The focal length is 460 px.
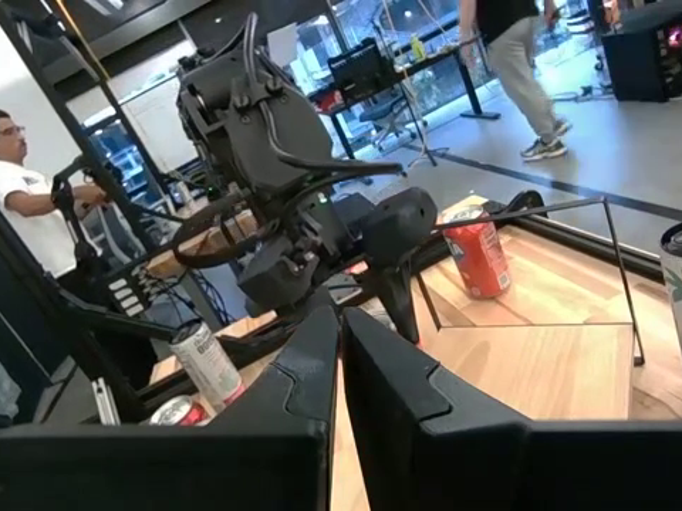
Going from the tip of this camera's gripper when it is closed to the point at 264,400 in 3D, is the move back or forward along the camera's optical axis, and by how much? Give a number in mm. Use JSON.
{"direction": "back", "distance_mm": 46}

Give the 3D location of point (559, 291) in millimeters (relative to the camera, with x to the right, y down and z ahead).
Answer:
(241, 40, 540)

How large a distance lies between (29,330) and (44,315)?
2359 millimetres

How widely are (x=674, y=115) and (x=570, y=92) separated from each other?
979 millimetres

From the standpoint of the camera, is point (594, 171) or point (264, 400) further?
point (594, 171)

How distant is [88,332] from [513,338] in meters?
0.62

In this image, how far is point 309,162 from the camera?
32.0cm

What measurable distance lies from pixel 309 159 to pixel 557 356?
273 mm

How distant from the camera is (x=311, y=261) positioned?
34.4 cm

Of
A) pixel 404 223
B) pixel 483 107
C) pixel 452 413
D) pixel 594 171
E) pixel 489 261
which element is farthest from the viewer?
pixel 483 107

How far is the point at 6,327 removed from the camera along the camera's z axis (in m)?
2.48

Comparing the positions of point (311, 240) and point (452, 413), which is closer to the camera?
point (452, 413)

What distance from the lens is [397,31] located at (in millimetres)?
3447

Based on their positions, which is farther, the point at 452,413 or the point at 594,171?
the point at 594,171

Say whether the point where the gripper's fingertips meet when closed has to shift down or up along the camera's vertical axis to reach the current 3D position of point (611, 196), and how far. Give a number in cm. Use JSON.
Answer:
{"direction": "up", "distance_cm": 28.3}

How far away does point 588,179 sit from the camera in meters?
2.38

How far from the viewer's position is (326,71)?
3.36 metres

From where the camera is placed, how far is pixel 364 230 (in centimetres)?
34.0

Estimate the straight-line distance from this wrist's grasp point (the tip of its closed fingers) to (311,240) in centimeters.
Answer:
23.3

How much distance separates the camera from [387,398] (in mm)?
71

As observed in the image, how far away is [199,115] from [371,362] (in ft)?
0.97

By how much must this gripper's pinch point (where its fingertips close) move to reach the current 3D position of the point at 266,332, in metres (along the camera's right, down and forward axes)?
(-0.113, 0.097, 0.577)

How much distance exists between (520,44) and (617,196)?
96.3 cm

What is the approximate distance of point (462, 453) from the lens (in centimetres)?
4.8

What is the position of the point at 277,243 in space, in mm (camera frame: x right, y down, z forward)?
(-47, -9, 338)

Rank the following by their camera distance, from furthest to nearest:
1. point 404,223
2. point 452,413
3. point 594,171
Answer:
point 594,171 → point 404,223 → point 452,413

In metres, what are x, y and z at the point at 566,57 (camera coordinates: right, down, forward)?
(1.832, -1.624, 3.952)
